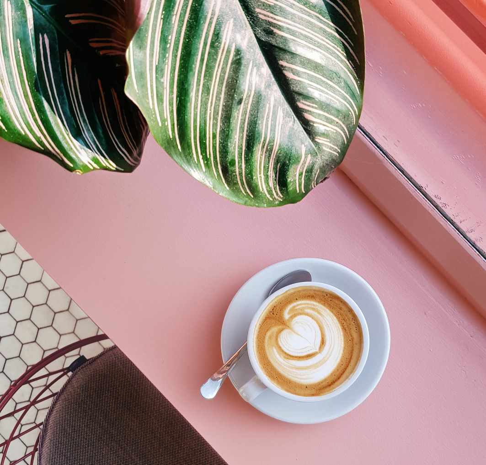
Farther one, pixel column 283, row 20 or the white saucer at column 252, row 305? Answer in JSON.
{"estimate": "white saucer at column 252, row 305"}

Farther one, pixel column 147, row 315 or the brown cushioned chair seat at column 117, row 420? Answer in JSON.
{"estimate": "brown cushioned chair seat at column 117, row 420"}

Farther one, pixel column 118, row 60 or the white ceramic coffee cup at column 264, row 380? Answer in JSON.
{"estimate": "white ceramic coffee cup at column 264, row 380"}

